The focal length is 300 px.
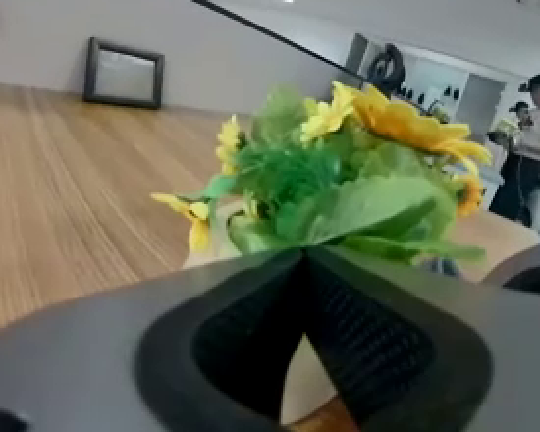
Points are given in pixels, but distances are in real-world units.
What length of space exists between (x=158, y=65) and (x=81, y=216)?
0.422 metres

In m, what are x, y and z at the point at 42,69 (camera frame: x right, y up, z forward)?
(-0.387, 0.205, 0.388)

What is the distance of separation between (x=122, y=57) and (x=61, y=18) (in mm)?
129

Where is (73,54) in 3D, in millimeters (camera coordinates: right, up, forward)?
(-347, 245, 408)

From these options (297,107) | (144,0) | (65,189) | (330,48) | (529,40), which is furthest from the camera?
(330,48)

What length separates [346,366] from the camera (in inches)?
3.92

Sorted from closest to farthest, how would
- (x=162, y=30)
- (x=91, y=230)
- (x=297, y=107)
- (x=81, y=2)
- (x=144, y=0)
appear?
(x=297, y=107)
(x=91, y=230)
(x=81, y=2)
(x=144, y=0)
(x=162, y=30)

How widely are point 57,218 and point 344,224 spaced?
0.686ft

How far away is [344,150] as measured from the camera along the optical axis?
0.141 metres

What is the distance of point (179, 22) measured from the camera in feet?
1.642

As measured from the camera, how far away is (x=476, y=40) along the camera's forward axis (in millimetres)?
3425

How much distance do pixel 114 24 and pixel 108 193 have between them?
0.367 meters

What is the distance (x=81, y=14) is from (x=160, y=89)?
20.7 cm

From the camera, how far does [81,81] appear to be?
447 mm

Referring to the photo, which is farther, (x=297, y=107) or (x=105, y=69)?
(x=105, y=69)

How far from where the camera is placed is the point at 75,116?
0.376m

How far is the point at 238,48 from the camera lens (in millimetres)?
645

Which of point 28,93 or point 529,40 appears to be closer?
point 28,93

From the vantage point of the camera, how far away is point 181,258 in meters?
0.233

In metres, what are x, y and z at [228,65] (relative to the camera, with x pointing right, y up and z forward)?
(-0.109, 0.359, 0.657)

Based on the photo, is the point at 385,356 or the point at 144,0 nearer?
the point at 385,356

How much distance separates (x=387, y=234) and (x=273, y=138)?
73 millimetres

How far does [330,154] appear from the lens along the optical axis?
13.9 centimetres
